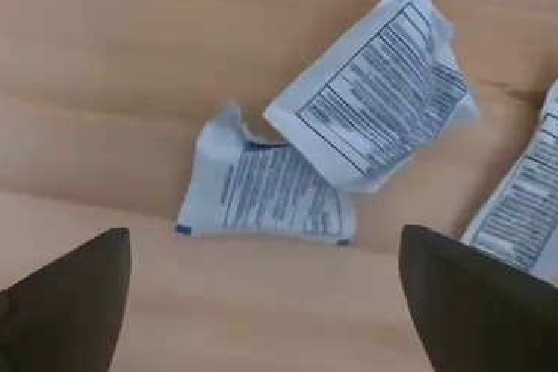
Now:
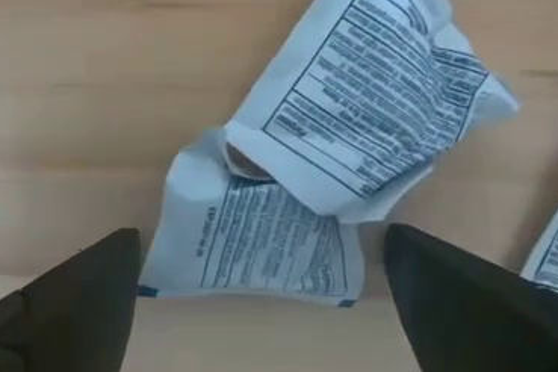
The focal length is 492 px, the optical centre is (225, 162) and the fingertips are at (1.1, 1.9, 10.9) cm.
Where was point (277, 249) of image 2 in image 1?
[283, 198]
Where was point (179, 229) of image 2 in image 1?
[206, 182]
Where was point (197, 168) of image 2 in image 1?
[221, 134]
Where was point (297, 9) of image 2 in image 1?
[335, 18]
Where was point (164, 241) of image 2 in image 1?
[195, 191]
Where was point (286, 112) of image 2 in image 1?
[318, 103]
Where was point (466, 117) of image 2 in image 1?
[445, 121]
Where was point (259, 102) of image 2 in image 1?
[297, 91]
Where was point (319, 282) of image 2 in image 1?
[318, 225]
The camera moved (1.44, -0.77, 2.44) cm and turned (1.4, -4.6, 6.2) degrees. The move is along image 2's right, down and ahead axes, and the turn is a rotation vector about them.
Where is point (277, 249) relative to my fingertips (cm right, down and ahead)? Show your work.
Same point in image 1: (283, 198)
Lens distortion: small
With the camera's turn undone = (283, 198) rotated by (-1.4, 4.6, -6.2) degrees = (328, 202)
Disparity in x = 328 − 277 = 51 px
Pixels from centre = 328 − 225 = 103 px
Depth = (focal length × move right − pixels from centre × move ahead) ÷ disparity = (492 × 1.44 − 103 × 2.44) ÷ 51 = (708.48 − 251.32) ÷ 51 = 457.16 ÷ 51 = 9.0 cm
Right of the camera = (x − centre x) × depth ÷ focal length = (277 − 225) × 9.0 ÷ 492 = 1.0 cm
Down from the camera = (y − centre y) × depth ÷ focal length = (249 − 162) × 9.0 ÷ 492 = 1.6 cm
Offset = (right, down, depth) − fingertips = (1.0, 1.6, 9.0) − (1.1, 1.9, 10.9) = (-0.1, -0.3, -1.9) cm
Between the fingers? yes
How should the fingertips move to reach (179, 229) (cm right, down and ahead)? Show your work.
Same point in image 1: (206, 182)
Lens distortion: small
With the camera's turn undone = (206, 182) rotated by (-1.4, 4.6, -6.2) degrees = (248, 194)
Disparity in x = 248 − 179 = 69 px
Pixels from centre = 248 − 225 = 23 px
Depth = (focal length × move right − pixels from centre × move ahead) ÷ disparity = (492 × 1.44 − 23 × 2.44) ÷ 69 = (708.48 − 56.12) ÷ 69 = 652.36 ÷ 69 = 9.5 cm
Right of the camera = (x − centre x) × depth ÷ focal length = (179 − 225) × 9.5 ÷ 492 = -0.9 cm
Down from the camera = (y − centre y) × depth ÷ focal length = (229 − 162) × 9.5 ÷ 492 = 1.3 cm
Offset = (right, down, depth) − fingertips = (-0.9, 1.3, 9.5) − (1.1, 1.9, 10.9) = (-2.0, -0.6, -1.4) cm
Between the fingers? maybe
